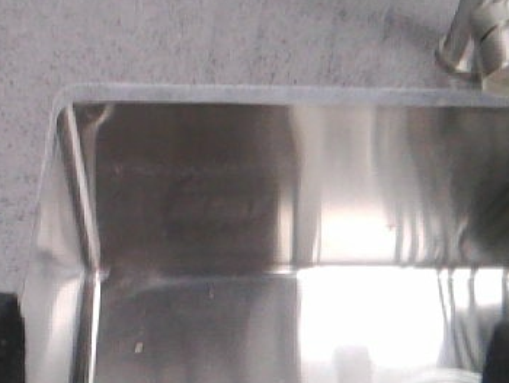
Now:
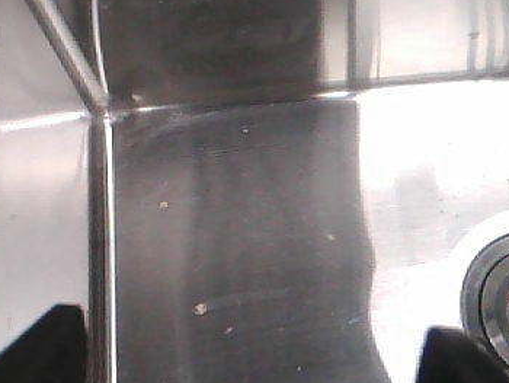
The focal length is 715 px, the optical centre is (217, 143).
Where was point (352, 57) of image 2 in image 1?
[297, 238]
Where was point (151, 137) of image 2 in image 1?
[132, 295]
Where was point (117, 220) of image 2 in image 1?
[97, 356]
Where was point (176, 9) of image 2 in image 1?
[169, 177]
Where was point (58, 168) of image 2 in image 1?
[62, 290]
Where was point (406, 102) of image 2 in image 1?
[343, 285]
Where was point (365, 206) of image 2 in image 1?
[309, 364]
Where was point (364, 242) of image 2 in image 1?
out of view
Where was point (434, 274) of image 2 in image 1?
out of view
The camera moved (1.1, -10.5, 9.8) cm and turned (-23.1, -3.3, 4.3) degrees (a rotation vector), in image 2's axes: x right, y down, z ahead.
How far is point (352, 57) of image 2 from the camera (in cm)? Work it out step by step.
Same point in image 1: (297, 238)
Lens distortion: small
Without the rotation = (297, 238) rotated by (23.1, 3.3, -4.3) degrees = (339, -64)
Disparity in y = -64 − 57 = -121 px
Pixels from centre = -64 − 143 = -207 px
Depth = (focal length × move down − pixels from centre × move ahead) ÷ disparity = (715 × (-10.5) − (-207) × 9.8) ÷ (-121) = (-7507.5 − (-2028.6)) ÷ (-121) = -5478.9 ÷ (-121) = 45.3 cm
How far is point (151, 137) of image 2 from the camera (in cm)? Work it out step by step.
Same point in image 1: (132, 295)
Lens distortion: small
Without the rotation = (132, 295) rotated by (23.1, 3.3, -4.3) degrees = (175, 7)
Disparity in y = 7 − 137 = -130 px
Pixels from centre = 7 − 143 = -136 px
Depth = (focal length × move down − pixels from centre × move ahead) ÷ disparity = (715 × (-10.5) − (-136) × 9.8) ÷ (-130) = (-7507.5 − (-1332.8)) ÷ (-130) = -6174.7 ÷ (-130) = 47.5 cm
